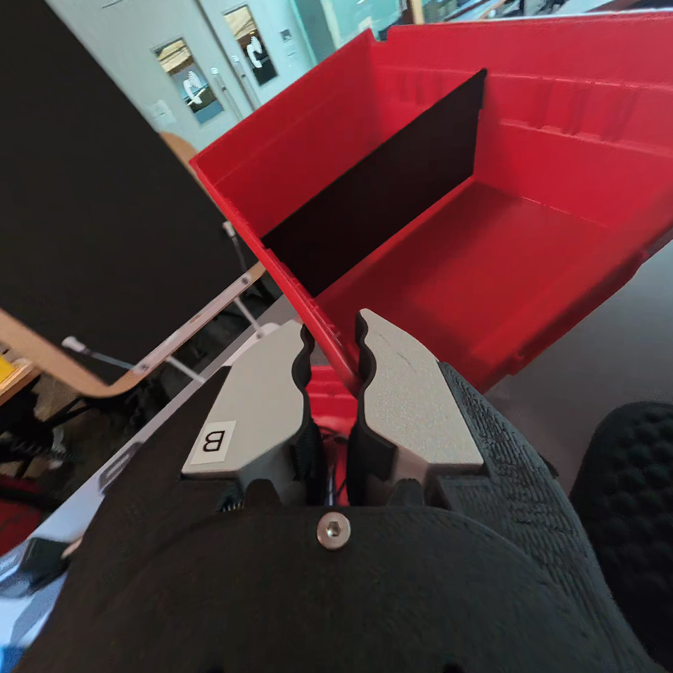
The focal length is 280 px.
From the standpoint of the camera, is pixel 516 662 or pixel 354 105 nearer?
pixel 516 662

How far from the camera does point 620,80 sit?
0.15 m

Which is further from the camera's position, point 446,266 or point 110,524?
point 446,266

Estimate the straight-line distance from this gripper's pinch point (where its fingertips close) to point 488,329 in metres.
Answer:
0.11

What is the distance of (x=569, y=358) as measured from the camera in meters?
0.32

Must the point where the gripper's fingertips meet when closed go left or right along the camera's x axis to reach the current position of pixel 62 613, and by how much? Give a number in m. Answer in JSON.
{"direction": "left", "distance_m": 0.042}

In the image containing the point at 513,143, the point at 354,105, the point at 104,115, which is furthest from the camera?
the point at 104,115

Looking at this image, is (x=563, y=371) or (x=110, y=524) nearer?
(x=110, y=524)

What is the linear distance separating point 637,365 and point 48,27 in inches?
29.67

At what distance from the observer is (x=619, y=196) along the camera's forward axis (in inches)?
6.87

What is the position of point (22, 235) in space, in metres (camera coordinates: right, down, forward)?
(-0.372, -0.120, 0.334)

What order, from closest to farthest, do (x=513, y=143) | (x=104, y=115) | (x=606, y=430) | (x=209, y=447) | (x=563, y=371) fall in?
1. (x=209, y=447)
2. (x=513, y=143)
3. (x=606, y=430)
4. (x=563, y=371)
5. (x=104, y=115)

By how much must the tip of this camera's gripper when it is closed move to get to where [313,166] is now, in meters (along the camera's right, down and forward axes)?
(-0.024, -0.171, 0.156)

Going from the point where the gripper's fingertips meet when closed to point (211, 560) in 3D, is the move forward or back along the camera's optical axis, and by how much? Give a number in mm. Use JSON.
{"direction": "back", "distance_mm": 98}

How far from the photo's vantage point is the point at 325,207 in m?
0.20

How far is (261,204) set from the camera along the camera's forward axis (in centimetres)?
29.6

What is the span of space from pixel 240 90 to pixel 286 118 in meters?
5.20

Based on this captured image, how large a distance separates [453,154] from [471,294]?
116 mm

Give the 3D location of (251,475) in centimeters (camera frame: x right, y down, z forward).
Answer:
(-1.9, 3.1, 6.3)

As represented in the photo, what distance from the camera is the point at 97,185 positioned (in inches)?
14.24

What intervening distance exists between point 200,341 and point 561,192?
2392mm

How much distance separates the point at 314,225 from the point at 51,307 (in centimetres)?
37.6

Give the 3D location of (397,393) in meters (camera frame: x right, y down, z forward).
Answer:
(0.018, 0.017, 0.082)

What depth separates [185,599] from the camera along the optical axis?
0.04m

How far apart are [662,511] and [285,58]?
19.967 feet

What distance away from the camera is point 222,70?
385.4 centimetres

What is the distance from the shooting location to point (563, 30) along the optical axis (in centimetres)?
15.4
